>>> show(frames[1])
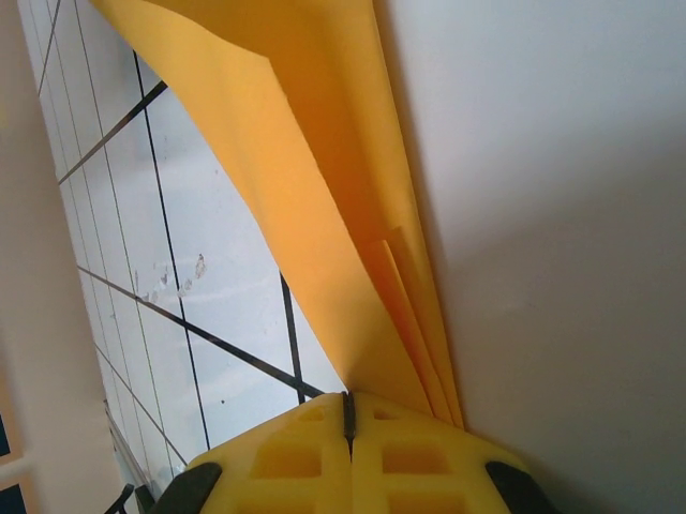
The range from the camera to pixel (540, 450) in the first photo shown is 6.4 cm.
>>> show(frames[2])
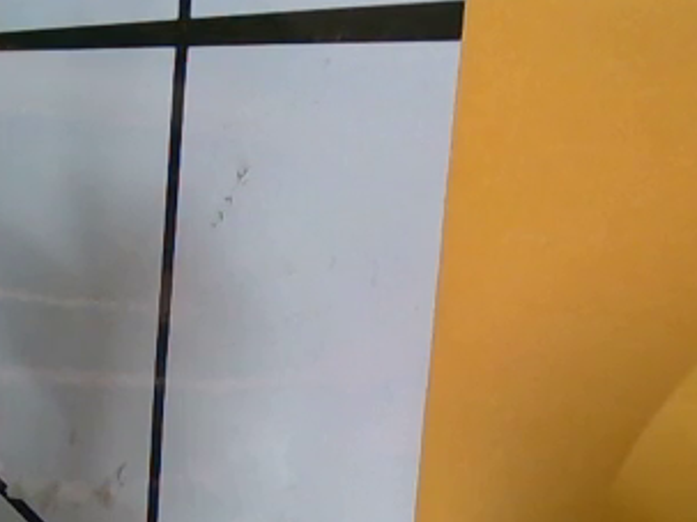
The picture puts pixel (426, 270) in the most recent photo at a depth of 9.9 cm.
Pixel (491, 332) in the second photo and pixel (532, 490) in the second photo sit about 1.6 cm from each other.
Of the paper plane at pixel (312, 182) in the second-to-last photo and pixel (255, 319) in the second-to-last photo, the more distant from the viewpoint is pixel (255, 319) in the second-to-last photo.
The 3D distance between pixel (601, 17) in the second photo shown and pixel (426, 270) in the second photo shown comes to 3.3 cm.
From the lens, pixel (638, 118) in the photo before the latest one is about 4.6 cm away.
